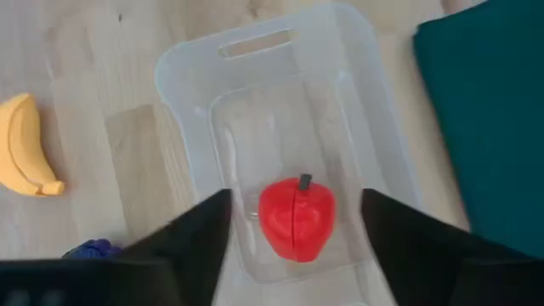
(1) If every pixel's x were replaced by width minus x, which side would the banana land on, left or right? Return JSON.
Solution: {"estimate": "right"}
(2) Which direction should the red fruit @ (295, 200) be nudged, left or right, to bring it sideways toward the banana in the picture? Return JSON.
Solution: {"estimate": "left"}
